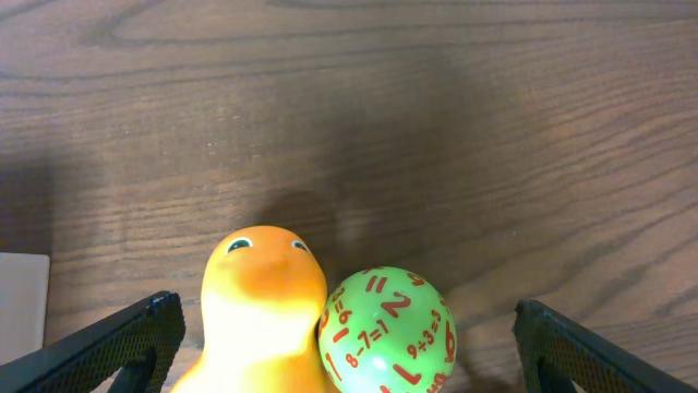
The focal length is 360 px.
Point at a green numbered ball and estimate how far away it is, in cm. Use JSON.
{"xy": [386, 332], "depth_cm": 14.5}
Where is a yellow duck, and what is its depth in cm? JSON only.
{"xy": [265, 285], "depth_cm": 15.2}
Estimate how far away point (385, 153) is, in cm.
23.3
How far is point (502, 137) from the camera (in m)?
0.235
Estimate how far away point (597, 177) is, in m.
0.227
